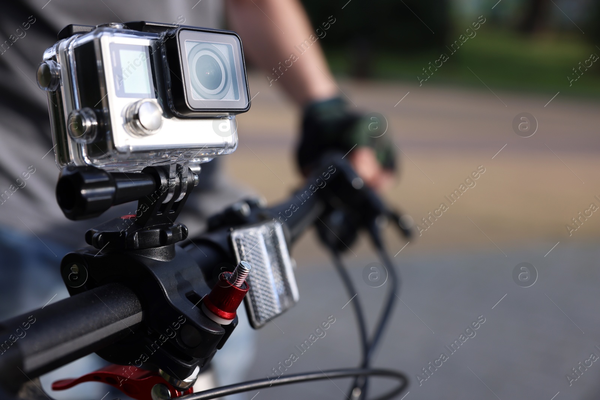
### Does the waterproof camera case located at (x=143, y=93) measure less than 1.3 inches from side to side? Answer yes or no.
No.

### What distance separates the red anodized bolt located at (x=227, y=294) from the camera? Tell me briefly.
That's 12.5 inches.

### Quick check: width of the red anodized bolt located at (x=227, y=294)? Tell me briefly.
Somewhere near 0.5 inches.

### camera to the camouflage glove located at (x=342, y=133) distance pls
Tell me briefly.
Somewhere near 23.9 inches.

### How far are the camouflage glove located at (x=342, y=133) and the red anodized bolt located at (x=227, y=294) from each other? Tell me briefly.
About 12.2 inches.

